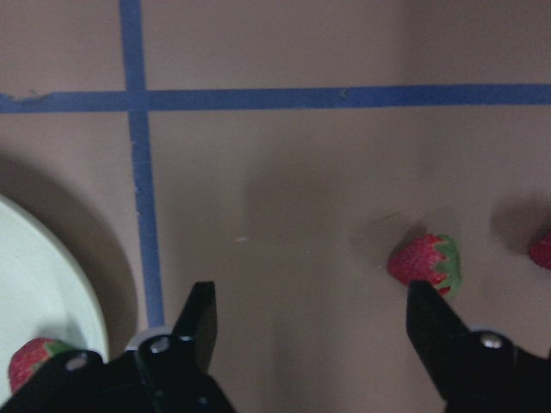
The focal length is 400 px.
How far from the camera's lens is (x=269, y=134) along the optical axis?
19.7 centimetres

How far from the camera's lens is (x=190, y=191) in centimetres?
20.6

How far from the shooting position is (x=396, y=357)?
0.237 meters

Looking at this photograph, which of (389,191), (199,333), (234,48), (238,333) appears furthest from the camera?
(238,333)

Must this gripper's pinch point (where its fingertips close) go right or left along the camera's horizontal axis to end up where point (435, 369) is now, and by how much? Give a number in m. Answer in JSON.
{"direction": "right", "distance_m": 0.036}

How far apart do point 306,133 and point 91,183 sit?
0.111 m

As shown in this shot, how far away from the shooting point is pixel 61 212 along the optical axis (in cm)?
20.8

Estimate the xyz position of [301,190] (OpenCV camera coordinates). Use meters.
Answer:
(0.010, -0.007, 0.206)

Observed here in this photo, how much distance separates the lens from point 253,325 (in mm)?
230

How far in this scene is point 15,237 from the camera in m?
0.200

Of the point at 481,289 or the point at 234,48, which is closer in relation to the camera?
the point at 234,48

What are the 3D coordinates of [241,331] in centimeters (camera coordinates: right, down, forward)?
(-2.3, 7.3, 23.1)

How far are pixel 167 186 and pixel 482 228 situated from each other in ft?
0.544

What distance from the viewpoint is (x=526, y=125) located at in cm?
19.6

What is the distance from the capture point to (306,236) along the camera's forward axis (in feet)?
0.700

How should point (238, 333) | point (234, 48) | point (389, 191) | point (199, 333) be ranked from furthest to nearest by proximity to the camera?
point (238, 333)
point (389, 191)
point (234, 48)
point (199, 333)

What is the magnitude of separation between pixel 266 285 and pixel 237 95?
4.02 inches

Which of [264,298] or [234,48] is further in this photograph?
[264,298]

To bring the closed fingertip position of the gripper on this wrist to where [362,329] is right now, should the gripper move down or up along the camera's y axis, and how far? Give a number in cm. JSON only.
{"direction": "down", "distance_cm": 3.3}

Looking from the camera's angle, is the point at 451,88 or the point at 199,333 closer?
the point at 199,333

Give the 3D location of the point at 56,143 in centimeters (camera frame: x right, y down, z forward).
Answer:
(-11.1, -3.0, 19.8)

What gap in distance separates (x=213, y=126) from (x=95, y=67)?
6.0 cm

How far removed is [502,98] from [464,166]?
0.118 ft

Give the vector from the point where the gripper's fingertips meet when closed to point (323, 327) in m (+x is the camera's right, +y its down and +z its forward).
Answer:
(0.012, 0.032, 0.072)

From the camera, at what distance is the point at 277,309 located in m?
0.227

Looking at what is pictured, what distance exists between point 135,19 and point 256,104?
0.065m

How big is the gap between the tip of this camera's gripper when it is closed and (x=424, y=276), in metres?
0.065
